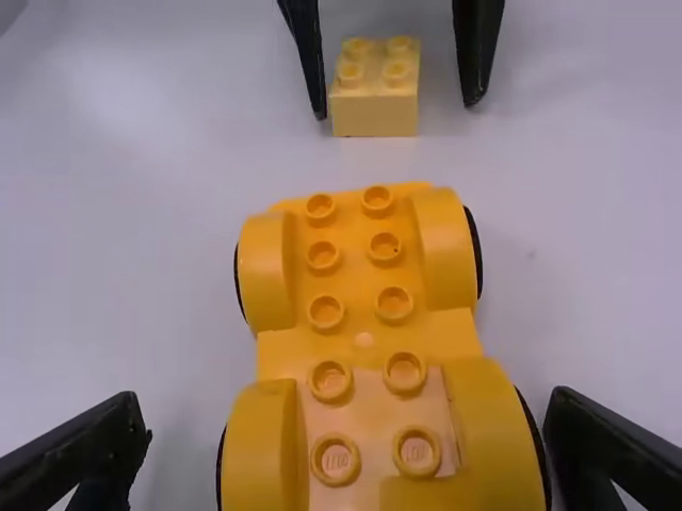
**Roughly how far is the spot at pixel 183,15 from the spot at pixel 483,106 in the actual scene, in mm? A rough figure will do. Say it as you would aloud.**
one hundred eighty-nine millimetres

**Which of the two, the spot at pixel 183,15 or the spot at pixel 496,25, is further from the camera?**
the spot at pixel 183,15

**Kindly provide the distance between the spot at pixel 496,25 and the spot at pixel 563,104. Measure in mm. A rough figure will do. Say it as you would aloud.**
forty-four millimetres

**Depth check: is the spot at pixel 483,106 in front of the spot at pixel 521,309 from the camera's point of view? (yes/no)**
no

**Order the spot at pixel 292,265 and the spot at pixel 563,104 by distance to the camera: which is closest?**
the spot at pixel 292,265

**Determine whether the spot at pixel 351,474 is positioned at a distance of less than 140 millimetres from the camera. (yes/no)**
yes

